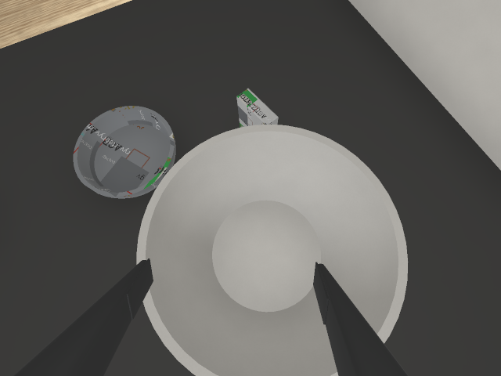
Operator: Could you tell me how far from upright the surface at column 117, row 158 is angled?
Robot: 90 deg
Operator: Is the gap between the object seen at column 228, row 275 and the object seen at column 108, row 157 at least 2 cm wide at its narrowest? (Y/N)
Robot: Y
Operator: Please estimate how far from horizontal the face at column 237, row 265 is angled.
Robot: 0 deg
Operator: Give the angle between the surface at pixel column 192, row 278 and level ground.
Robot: 64 deg
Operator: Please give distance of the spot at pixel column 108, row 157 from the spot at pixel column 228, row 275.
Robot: 14 cm
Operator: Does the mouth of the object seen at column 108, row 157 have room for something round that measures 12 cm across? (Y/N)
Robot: N
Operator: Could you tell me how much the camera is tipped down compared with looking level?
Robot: 71 deg
